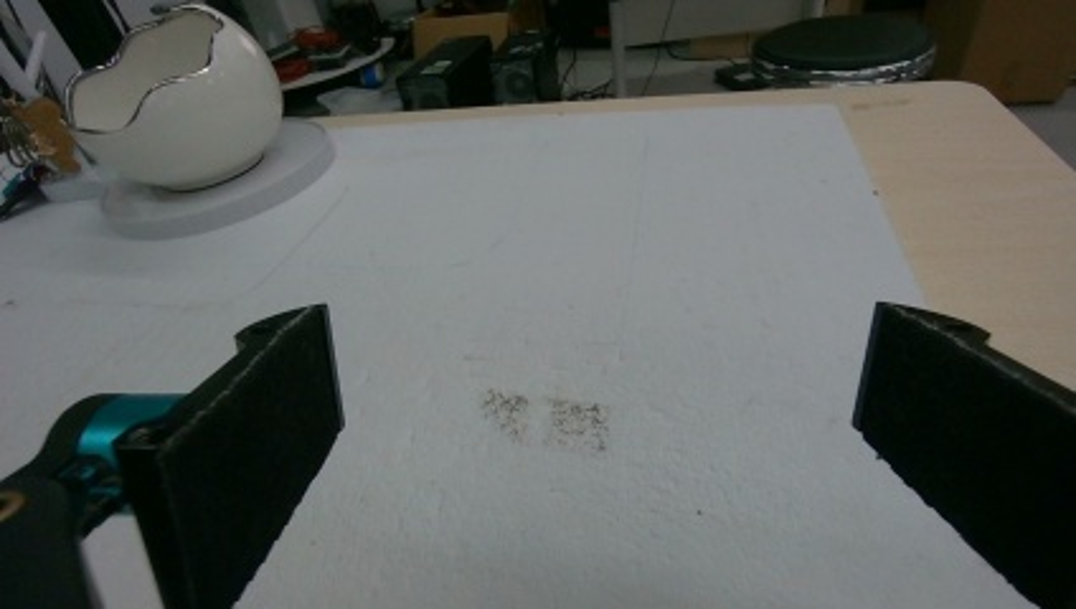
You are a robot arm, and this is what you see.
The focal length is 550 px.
* **the white bowl width (real):** 12.5 cm
* **depth at the white bowl:** 33.4 cm
